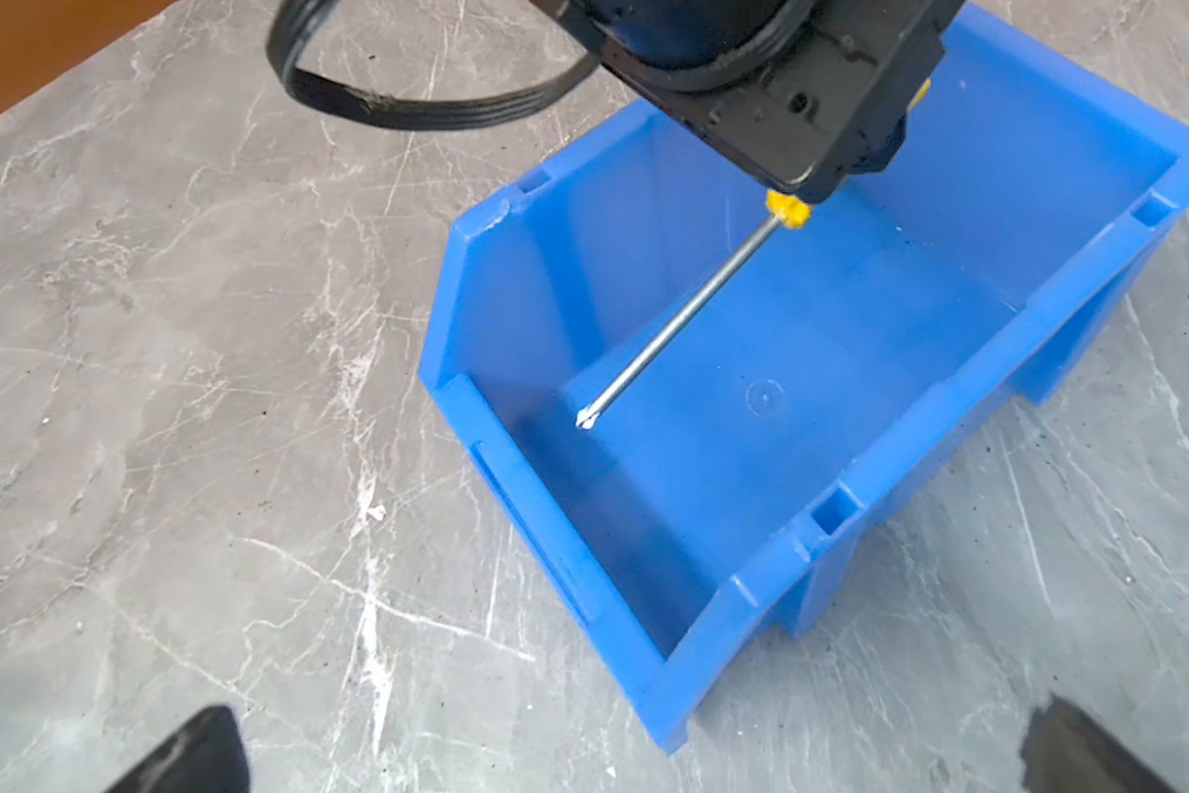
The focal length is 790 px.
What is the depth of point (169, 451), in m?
0.36
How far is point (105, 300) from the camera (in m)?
0.42
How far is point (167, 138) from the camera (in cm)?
47.9
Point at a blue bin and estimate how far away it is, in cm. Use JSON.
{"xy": [946, 284], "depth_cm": 36.2}
